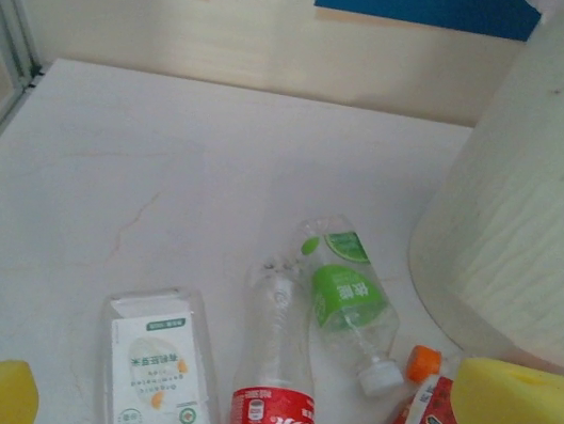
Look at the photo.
If we moved the white label at (155,379) instead of the camera, which way sideways would it need to go to be horizontally centred in the photo?
Answer:
Right.
In terms of the image's left and right, which way does the red label at (271,418) go to reach the white label at (155,379)?
Answer:
Left.
